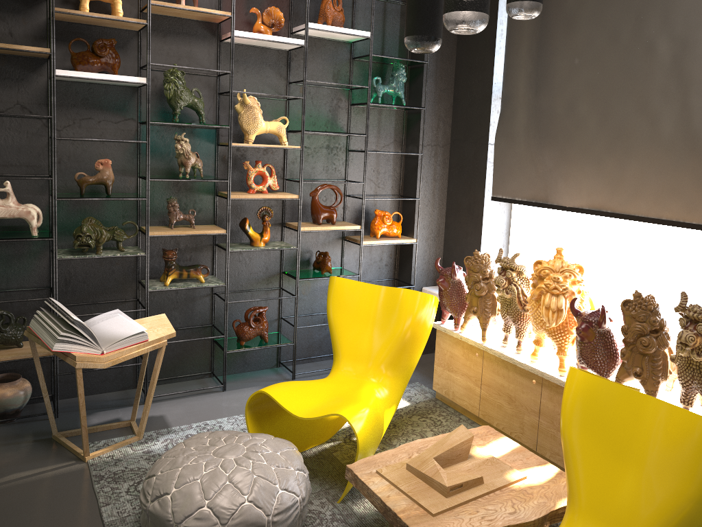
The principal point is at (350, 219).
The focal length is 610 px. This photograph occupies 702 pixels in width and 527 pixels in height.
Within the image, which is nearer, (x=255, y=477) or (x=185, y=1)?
(x=255, y=477)

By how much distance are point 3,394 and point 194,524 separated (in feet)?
5.90

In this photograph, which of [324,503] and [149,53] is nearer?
[324,503]

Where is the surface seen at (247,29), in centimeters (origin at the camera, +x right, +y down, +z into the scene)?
(-69, -126, 404)

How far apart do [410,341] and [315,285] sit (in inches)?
56.0

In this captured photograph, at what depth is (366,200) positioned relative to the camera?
467cm

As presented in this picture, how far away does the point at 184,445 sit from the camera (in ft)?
8.53

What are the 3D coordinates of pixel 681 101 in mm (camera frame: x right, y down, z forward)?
(1711, -609, 3144)

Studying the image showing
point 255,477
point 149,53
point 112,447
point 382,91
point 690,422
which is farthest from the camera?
point 382,91

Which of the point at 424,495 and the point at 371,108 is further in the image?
the point at 371,108

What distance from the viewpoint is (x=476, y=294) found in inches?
141

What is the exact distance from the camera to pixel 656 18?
128 inches

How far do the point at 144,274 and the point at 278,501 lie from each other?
6.74ft

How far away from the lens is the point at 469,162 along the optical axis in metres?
4.57

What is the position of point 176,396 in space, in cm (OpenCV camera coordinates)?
(-112, 113, 389)

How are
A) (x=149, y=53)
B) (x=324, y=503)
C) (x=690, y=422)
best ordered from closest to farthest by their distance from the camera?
(x=690, y=422) < (x=324, y=503) < (x=149, y=53)

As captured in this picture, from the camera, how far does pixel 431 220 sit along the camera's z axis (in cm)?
477

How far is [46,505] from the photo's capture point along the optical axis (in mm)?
2686

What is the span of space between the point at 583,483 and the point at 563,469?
118 cm

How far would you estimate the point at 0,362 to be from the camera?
3321 mm

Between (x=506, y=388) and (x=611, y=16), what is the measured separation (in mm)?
2210

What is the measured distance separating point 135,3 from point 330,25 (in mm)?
1273

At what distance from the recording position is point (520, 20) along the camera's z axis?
4101 mm
